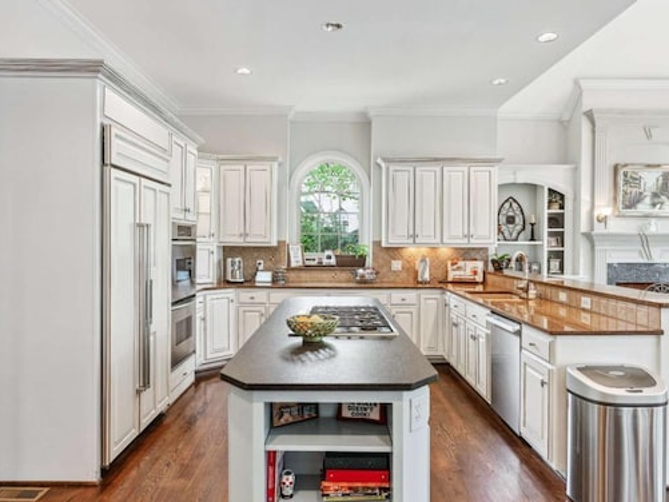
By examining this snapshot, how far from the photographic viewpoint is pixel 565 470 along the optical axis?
2.80 meters

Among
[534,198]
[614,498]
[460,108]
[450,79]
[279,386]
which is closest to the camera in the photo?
[279,386]

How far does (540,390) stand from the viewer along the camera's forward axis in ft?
9.90

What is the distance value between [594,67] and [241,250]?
18.4 feet

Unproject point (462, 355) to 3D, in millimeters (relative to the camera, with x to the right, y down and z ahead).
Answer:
(1284, 1052, 4833)

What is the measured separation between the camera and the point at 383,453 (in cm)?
199

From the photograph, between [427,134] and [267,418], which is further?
[427,134]

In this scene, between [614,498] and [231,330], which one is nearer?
[614,498]

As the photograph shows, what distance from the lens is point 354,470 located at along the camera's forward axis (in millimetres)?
1886

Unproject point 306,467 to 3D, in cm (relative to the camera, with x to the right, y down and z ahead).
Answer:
(-12, 96, 211)

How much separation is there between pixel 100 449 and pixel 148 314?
3.07 ft

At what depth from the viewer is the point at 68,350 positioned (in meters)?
2.77

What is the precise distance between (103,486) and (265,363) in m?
1.57

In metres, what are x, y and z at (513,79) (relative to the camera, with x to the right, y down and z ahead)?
(1.86, -1.79, 5.04)

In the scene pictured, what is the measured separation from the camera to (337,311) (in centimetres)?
338

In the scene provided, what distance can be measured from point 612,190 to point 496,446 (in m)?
5.34

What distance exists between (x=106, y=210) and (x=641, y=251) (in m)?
7.27

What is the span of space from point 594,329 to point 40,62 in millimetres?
3566

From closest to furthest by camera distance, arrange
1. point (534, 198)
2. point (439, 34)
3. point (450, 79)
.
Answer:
point (439, 34) < point (450, 79) < point (534, 198)

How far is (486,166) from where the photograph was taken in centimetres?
592

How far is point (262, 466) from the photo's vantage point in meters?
1.79

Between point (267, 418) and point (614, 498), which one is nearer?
point (267, 418)

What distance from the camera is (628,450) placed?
95.0 inches
